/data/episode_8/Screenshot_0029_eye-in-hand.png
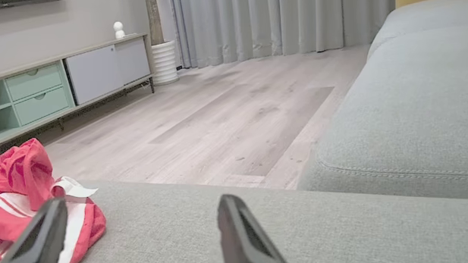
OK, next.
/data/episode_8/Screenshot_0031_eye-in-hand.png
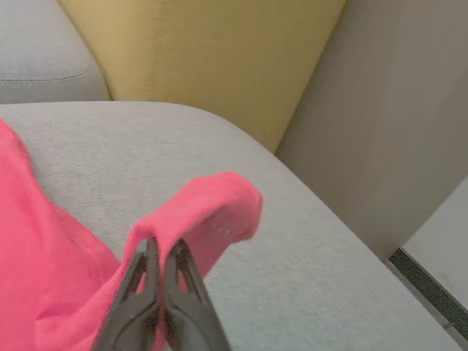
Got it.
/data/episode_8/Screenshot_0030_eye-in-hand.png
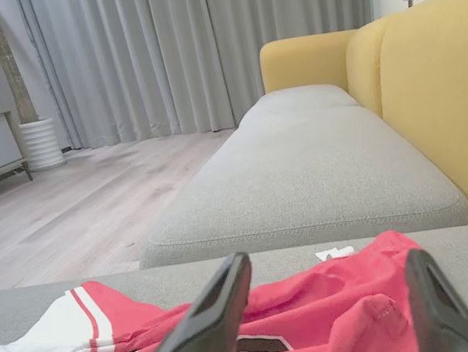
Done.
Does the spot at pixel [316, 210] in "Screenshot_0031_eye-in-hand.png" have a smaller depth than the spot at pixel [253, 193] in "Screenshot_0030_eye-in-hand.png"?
yes
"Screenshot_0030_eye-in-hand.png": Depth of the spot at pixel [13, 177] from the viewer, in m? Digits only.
3.26
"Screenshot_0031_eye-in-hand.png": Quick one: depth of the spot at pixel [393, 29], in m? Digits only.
0.54
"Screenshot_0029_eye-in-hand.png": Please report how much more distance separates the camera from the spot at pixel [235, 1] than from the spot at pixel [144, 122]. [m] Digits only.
1.50
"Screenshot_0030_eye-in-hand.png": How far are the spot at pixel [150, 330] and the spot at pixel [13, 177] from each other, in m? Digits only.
3.38
